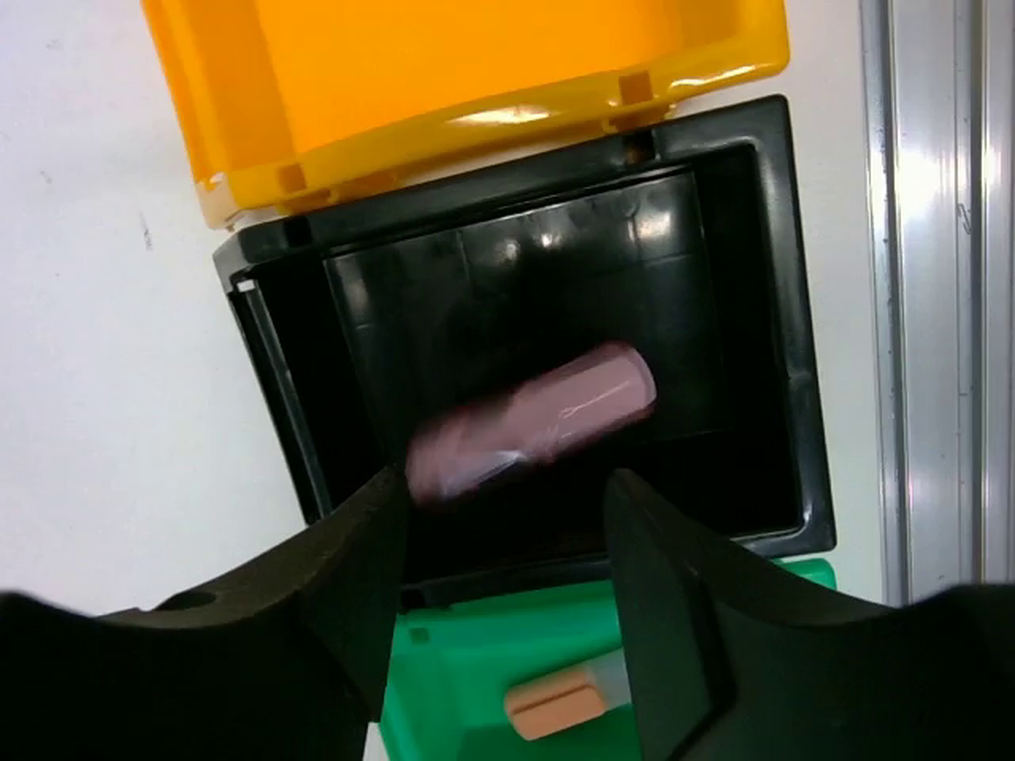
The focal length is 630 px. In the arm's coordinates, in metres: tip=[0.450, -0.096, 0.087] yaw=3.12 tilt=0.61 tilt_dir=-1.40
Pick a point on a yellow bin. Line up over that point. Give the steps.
Yellow bin: pixel (314, 103)
Where the gripper would land: (540, 388)
Error right in the picture ≈ -0.083 m
Error up in the picture ≈ 0.101 m
Picture right, in the arm's axes = (cos(yaw), sin(yaw)) = (cos(3.12), sin(3.12)) = (-1.000, 0.022)
Picture up, in the arm's axes = (-sin(yaw), cos(yaw)) = (-0.022, -1.000)
Move = error right · picture right + error up · picture up = -0.083 · (-1.000, 0.022) + 0.101 · (-0.022, -1.000) = (0.081, -0.103) m
New position = tip + move = (0.450, -0.096) + (0.081, -0.103) = (0.531, -0.199) m
Distance to move = √(0.081² + (-0.103)²) = 0.131 m
Lined up before the move (within 0.02 m)? 0.131 ≥ 0.02, so no
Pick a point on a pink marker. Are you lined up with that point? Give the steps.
Pink marker: pixel (600, 392)
Where the gripper would land: (540, 388)
Error right in the picture ≈ 0.022 m
Error up in the picture ≈ -0.002 m
Picture right, in the arm's axes = (cos(yaw), sin(yaw)) = (cos(3.12), sin(3.12)) = (-1.000, 0.022)
Picture up, in the arm's axes = (-sin(yaw), cos(yaw)) = (-0.022, -1.000)
Move = error right · picture right + error up · picture up = 0.022 · (-1.000, 0.022) + (-0.002) · (-0.022, -1.000) = (-0.022, 0.002) m
New position = tip + move = (0.450, -0.096) + (-0.022, 0.002) = (0.428, -0.094) m
Distance to move = √((-0.022)² + 0.002²) = 0.022 m
Lined up (within 0.02 m)? 0.022 ≥ 0.02, so no
